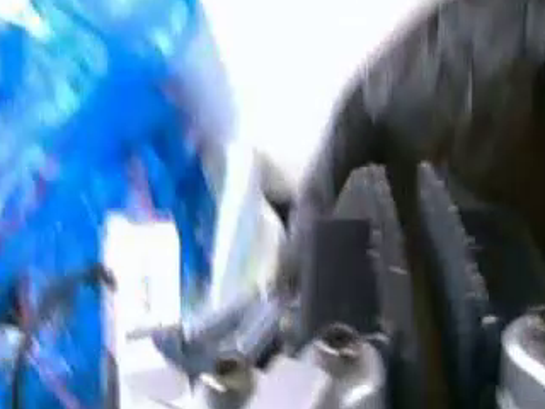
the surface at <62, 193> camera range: 0.652 m
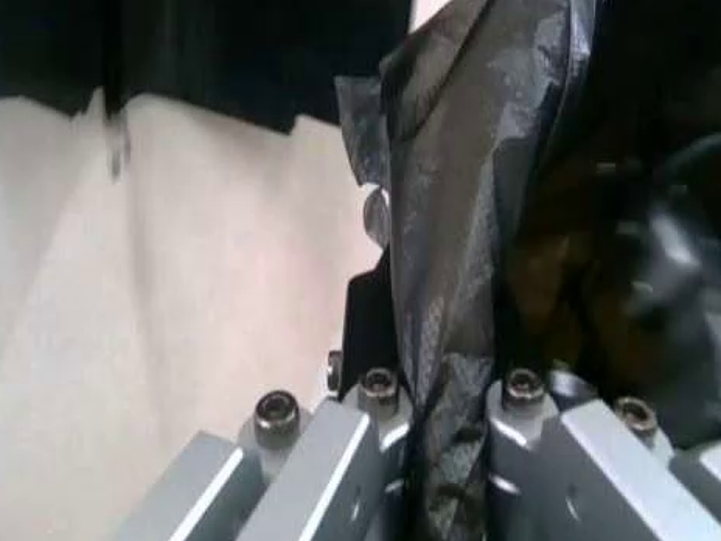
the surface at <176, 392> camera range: 0.445 m
